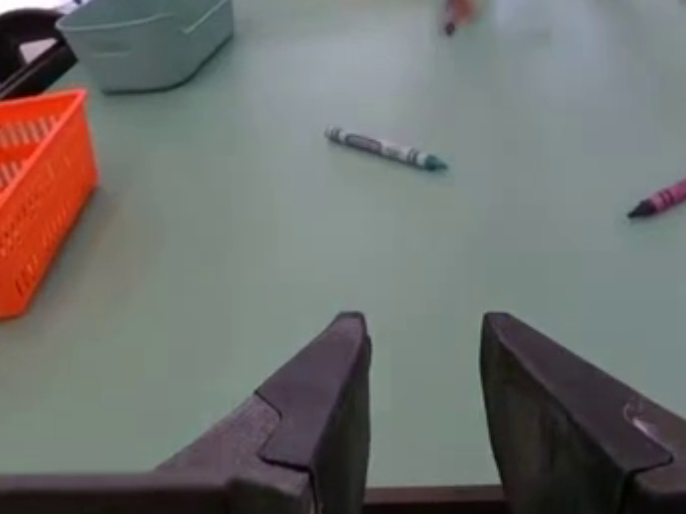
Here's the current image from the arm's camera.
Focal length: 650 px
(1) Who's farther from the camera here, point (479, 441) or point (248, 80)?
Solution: point (248, 80)
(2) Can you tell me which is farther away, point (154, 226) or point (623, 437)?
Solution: point (154, 226)
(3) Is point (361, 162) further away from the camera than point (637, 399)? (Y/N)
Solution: Y
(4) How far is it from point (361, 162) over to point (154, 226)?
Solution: 0.128 m
